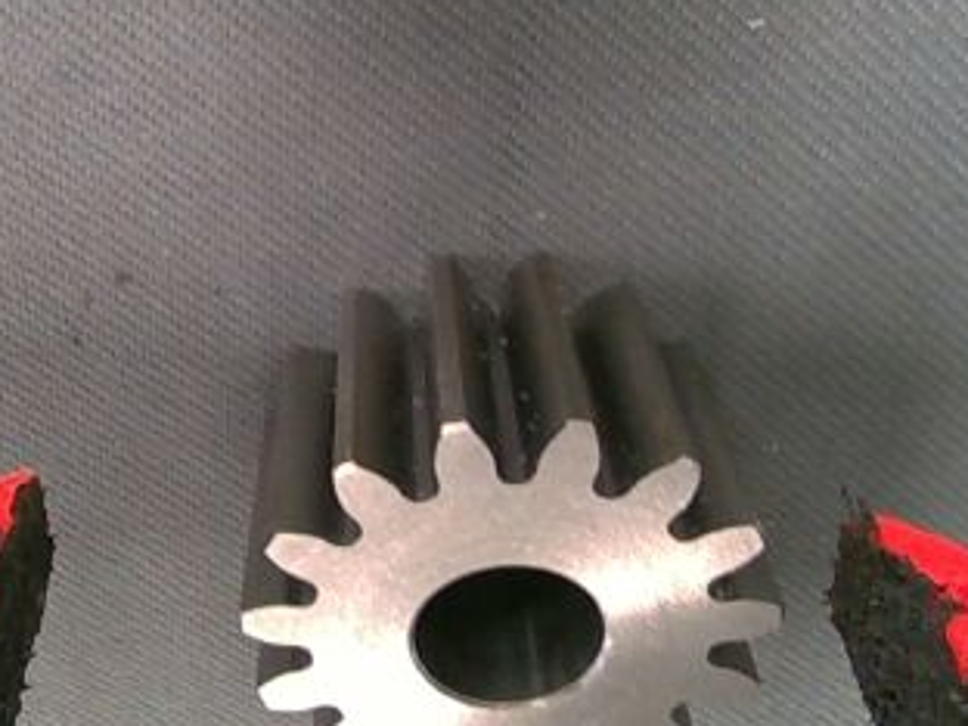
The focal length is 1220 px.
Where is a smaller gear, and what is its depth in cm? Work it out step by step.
Location: (510, 560)
Edge pixels: (246, 629), (724, 454)
Size in pixels = √((724 − 246)² + (629 − 454)²) = 509 px
Physical size ≈ 4.0 cm
Depth = focal length × physical size ÷ size in pixels = 1220 × 4.0 ÷ 509 = 9.6 cm
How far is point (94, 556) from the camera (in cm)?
12.7
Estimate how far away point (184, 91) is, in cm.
10.1
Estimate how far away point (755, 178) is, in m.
0.10
